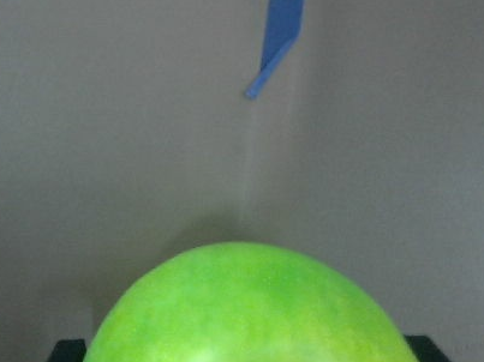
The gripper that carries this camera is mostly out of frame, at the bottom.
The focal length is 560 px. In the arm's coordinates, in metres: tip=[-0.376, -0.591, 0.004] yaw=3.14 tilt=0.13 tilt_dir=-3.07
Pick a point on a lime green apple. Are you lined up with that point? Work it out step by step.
Lime green apple: at (243, 341)
Going straight down, the gripper lands at: (237, 347)
Offset right in the image: about -0.009 m
Offset up in the image: about 0.027 m
Image right, in the arm's axes = (cos(yaw), sin(yaw)) = (cos(3.14), sin(3.14)) = (-1.000, 0.002)
Image up, in the arm's axes = (-sin(yaw), cos(yaw)) = (-0.002, -1.000)
Move = offset right * image right + offset up * image up = -0.009 * (-1.000, 0.002) + 0.027 * (-0.002, -1.000) = (0.009, -0.027) m
Goal = tip + move = (-0.376, -0.591) + (0.009, -0.027) = (-0.367, -0.618) m
Length of the move = sqrt(0.009^2 + (-0.027)^2) = 0.028 m
Lined up (within 0.02 m)? 0.028 >= 0.02, so no
